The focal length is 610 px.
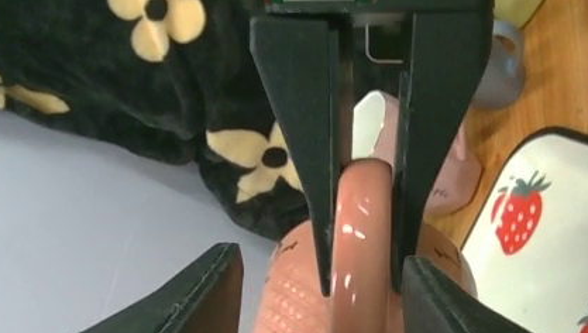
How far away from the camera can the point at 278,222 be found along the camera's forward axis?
2.361ft

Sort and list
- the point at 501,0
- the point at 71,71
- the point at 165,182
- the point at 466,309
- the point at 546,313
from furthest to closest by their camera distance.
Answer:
1. the point at 165,182
2. the point at 71,71
3. the point at 501,0
4. the point at 546,313
5. the point at 466,309

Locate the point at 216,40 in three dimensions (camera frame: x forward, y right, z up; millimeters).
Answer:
(591, -73, 120)

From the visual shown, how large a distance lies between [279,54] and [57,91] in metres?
0.560

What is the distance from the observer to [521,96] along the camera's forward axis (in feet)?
1.690

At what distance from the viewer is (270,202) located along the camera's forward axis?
0.708m

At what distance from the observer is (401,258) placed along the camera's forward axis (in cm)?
16.9

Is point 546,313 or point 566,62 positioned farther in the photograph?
point 566,62

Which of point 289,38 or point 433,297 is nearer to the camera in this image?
point 433,297

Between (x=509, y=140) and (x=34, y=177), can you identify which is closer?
(x=509, y=140)

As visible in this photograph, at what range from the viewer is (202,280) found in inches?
4.61

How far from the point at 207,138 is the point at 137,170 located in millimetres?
135

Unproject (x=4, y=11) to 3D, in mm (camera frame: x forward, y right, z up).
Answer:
(592, -274, 146)

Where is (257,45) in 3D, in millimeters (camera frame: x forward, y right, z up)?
(167, -10, 33)

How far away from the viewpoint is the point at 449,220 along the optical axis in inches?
21.33

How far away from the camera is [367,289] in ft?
0.493

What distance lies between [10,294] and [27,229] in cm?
7.1

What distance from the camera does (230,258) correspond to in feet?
0.448

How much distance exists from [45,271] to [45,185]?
98 millimetres

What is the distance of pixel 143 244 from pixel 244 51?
0.259m

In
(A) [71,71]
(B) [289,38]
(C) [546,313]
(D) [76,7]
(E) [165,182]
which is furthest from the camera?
(E) [165,182]

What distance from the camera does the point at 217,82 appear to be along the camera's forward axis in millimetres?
607

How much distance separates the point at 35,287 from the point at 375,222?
1.868ft
